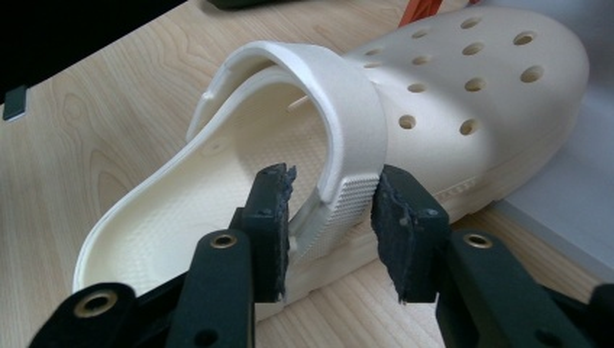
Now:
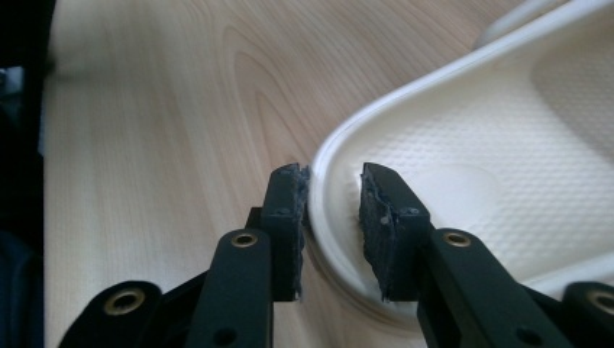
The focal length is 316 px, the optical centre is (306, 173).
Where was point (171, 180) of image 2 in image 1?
[43, 300]
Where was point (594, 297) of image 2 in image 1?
on the gripper
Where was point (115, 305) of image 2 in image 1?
on the gripper
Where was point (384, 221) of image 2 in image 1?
on the gripper
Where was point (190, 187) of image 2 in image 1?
[58, 303]
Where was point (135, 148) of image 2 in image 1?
[15, 278]
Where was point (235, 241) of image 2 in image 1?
on the gripper
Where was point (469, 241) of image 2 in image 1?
on the gripper
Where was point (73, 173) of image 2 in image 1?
out of view
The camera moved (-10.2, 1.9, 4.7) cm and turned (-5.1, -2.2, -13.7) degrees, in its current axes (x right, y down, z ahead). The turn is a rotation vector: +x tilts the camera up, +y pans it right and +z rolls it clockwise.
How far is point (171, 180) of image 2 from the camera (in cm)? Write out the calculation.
In image 1: (43, 300)
Lens distortion: small
Corrected for the turn = (43, 300) rotated by (5.1, 2.2, 13.7) degrees = (50, 205)
Shift in x = 50 − 171 = -121 px
Pixels from centre = 50 − 306 = -256 px
Depth = (focal length × move right − pixels from centre × move ahead) / shift = (316 × (-10.2) − (-256) × 4.7) / (-121) = (-3223.2 − (-1203.2)) / (-121) = -2020 / (-121) = 16.7 cm
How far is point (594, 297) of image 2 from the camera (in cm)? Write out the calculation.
In image 1: it moves with the camera, so can't triangulate
Depth by eye ≈ 5.6 cm
